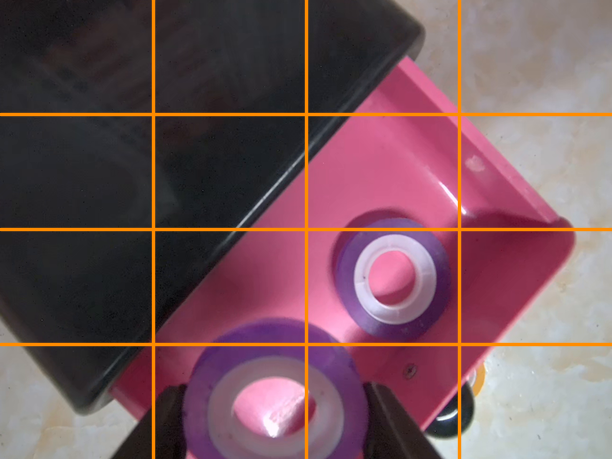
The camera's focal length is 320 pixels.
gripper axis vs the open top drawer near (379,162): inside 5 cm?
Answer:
no
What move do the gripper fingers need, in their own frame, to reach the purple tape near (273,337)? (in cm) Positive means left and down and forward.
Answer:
[0.0, -2.7, -0.2]
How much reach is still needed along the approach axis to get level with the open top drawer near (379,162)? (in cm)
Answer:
8.9
